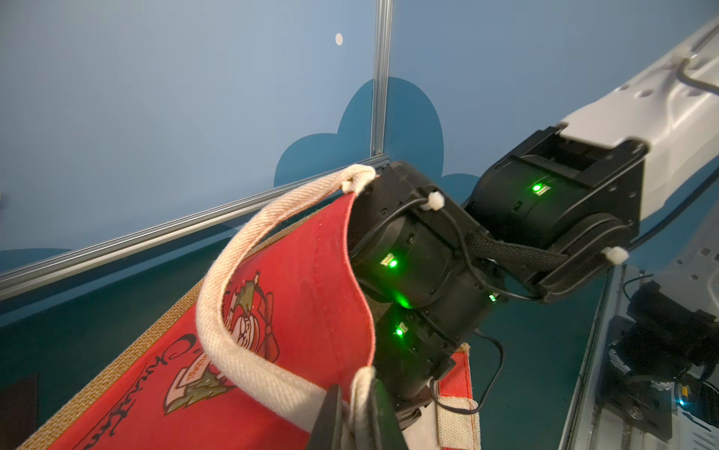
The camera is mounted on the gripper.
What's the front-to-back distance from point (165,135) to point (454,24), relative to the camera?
It's 105 millimeters deeper.
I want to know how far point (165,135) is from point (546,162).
~626 millimeters
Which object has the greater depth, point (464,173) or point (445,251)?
point (464,173)
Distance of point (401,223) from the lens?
137 millimeters from the camera.
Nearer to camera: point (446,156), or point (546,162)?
Point (546,162) is nearer the lens.
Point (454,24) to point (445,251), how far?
About 705 millimeters.
